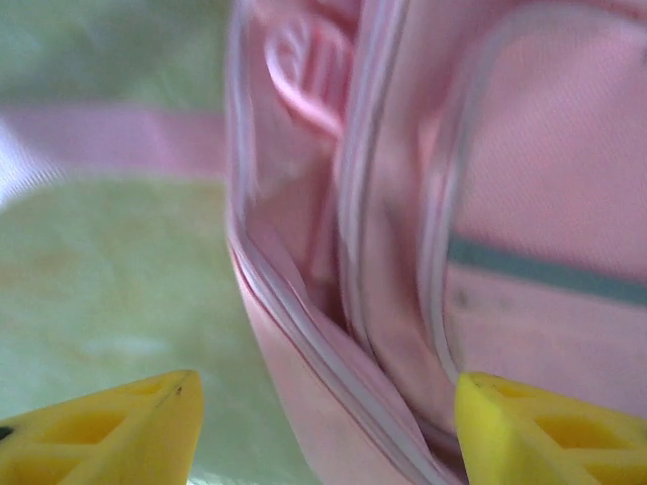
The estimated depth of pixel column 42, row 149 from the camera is 5 inches.
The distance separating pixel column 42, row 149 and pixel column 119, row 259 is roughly 2 inches.
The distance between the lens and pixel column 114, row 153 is 6 inches.
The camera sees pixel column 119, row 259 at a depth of 6 inches.
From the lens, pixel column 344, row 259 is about 6 inches away.
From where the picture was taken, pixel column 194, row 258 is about 6 inches away.
